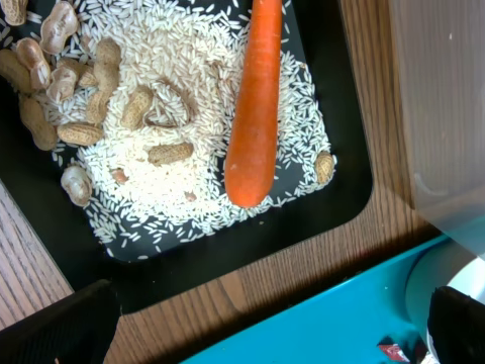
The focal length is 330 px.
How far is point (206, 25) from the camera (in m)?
0.188
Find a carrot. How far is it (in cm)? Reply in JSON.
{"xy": [253, 111], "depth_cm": 18.9}
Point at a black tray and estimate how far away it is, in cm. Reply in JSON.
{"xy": [343, 187], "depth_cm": 23.2}
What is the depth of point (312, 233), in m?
0.209
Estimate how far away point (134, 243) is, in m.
0.217
